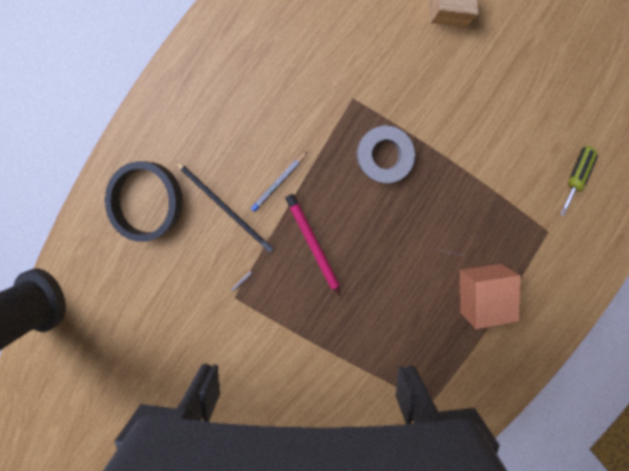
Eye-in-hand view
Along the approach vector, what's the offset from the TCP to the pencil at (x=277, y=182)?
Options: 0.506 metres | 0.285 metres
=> 0.285 metres
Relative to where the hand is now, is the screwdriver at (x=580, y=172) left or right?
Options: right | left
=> right
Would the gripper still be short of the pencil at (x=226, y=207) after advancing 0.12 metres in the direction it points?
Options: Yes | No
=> Yes
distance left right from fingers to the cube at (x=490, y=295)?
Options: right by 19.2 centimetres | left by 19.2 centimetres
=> right by 19.2 centimetres
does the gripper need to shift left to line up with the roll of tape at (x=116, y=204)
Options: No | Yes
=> Yes
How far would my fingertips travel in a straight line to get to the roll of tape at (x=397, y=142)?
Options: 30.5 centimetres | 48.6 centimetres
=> 30.5 centimetres
